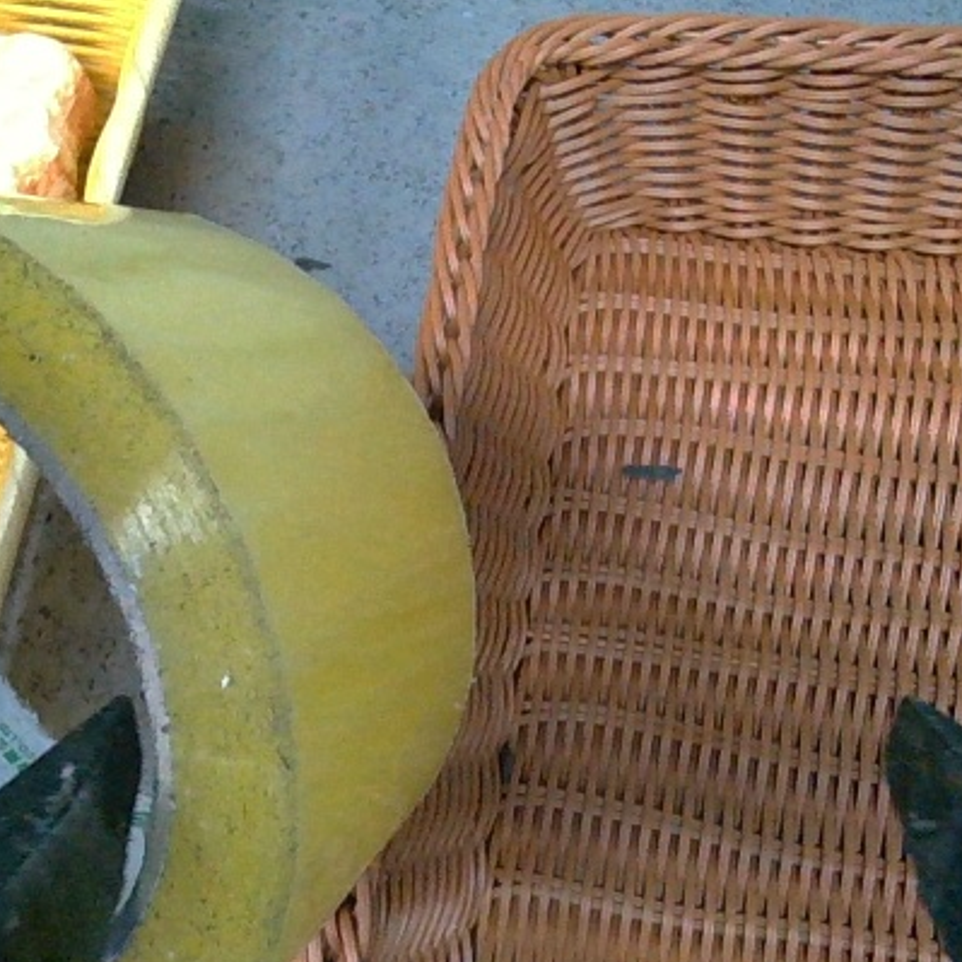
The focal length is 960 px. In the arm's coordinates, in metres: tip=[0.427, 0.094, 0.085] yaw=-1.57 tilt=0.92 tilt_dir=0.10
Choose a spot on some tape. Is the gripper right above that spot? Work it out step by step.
Tape: at (247, 464)
Where the gripper would land: (520, 830)
Offset right in the image ≈ -0.023 m
Offset up in the image ≈ 0.022 m
Image right, in the arm's axes = (cos(yaw), sin(yaw)) = (cos(-1.57), sin(-1.57)) = (0.001, -1.000)
Image up, in the arm's axes = (-sin(yaw), cos(yaw)) = (1.000, 0.001)
Move = offset right × image right + offset up × image up = -0.023 × (0.001, -1.000) + 0.022 × (1.000, 0.001) = (0.022, 0.023) m
Goal = tip + move = (0.427, 0.094) + (0.022, 0.023) = (0.449, 0.117) m
Distance to move = √(0.022² + 0.023²) = 0.032 m
Lined up (within 0.02 m)? 0.032 ≥ 0.02, so no
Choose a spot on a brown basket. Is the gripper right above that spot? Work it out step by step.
Brown basket: at (804, 338)
Where the gripper would land: (520, 830)
Offset right in the image ≈ 0.088 m
Offset up in the image ≈ 0.140 m
Image right, in the arm's axes = (cos(yaw), sin(yaw)) = (cos(-1.57), sin(-1.57)) = (0.001, -1.000)
Image up, in the arm's axes = (-sin(yaw), cos(yaw)) = (1.000, 0.001)
Move = offset right × image right + offset up × image up = 0.088 × (0.001, -1.000) + 0.140 × (1.000, 0.001) = (0.140, -0.088) m
Goal = tip + move = (0.427, 0.094) + (0.140, -0.088) = (0.567, 0.006) m
Distance to move = √(0.140² + (-0.088)²) = 0.165 m
Lined up (within 0.02 m)? 0.165 ≥ 0.02, so no
